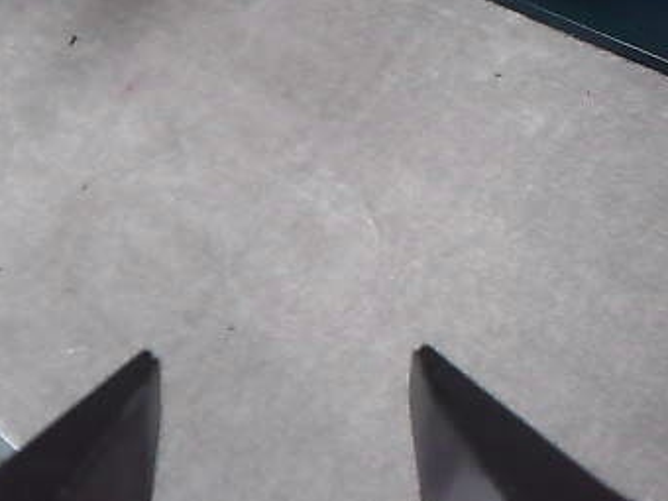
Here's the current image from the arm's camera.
Depth of the surface at 93,246 from the viewer?
1: 0.225 m 2: 0.369 m 3: 0.605 m
2
Depth of the surface at 401,4 from the viewer?
1: 0.369 m 2: 0.247 m
1
Depth of the surface at 91,187 from the viewer?
1: 0.377 m 2: 0.675 m
1
Depth of the surface at 543,6 from the viewer?
1: 0.743 m 2: 0.348 m 3: 1.589 m 4: 0.163 m
2
